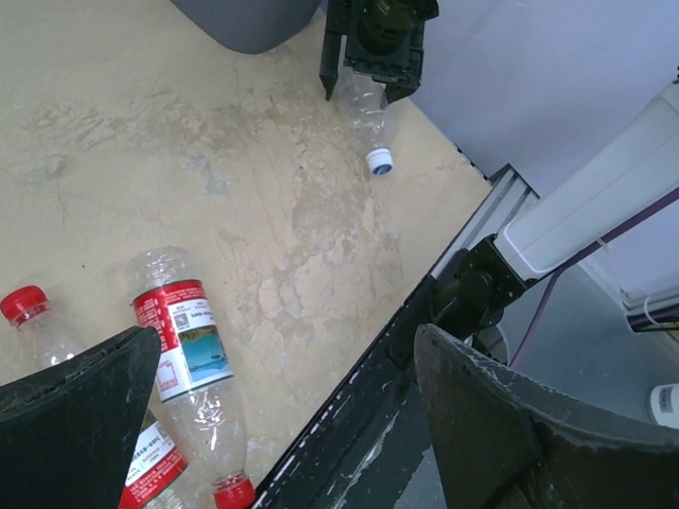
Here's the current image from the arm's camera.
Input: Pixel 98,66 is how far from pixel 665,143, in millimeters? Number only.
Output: 536
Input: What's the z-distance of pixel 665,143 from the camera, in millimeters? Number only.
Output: 320
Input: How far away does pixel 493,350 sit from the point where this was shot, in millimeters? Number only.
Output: 576
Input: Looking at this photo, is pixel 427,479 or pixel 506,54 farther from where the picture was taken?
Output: pixel 506,54
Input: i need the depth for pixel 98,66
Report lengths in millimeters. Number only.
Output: 493
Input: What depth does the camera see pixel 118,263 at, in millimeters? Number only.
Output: 424
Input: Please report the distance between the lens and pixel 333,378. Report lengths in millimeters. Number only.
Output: 480
